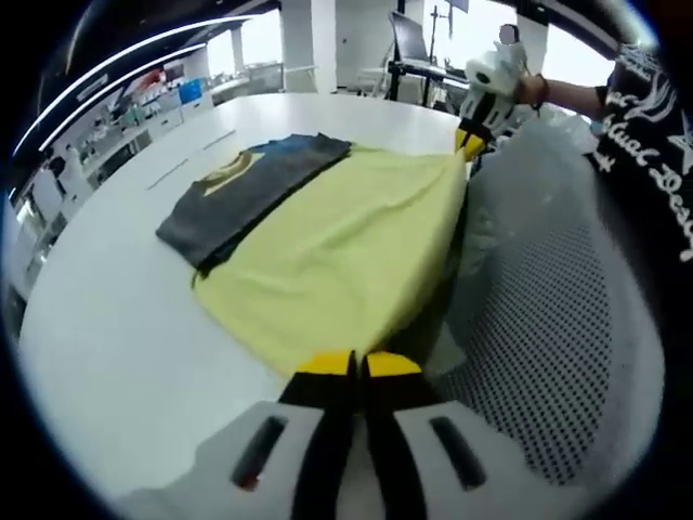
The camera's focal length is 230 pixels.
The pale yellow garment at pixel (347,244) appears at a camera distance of 22cm.
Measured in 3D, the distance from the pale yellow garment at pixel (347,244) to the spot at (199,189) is 29cm.
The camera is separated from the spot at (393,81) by 79cm.
